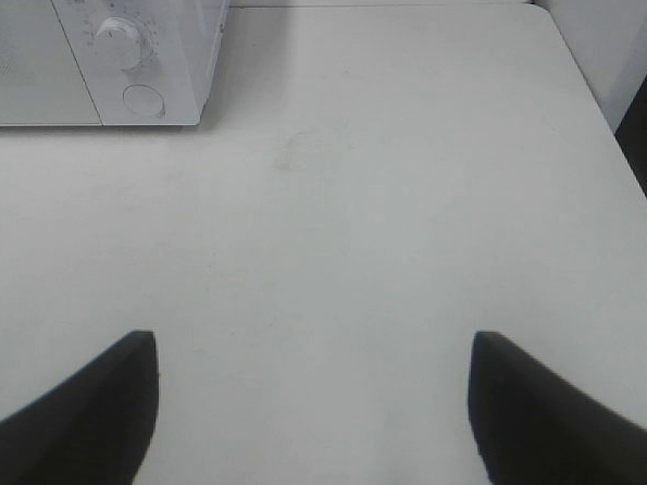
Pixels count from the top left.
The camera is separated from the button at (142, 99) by 0.49 m.
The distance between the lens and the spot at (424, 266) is 0.43 m.
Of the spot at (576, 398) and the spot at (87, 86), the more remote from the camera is the spot at (87, 86).
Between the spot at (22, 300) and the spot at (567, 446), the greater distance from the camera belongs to the spot at (22, 300).
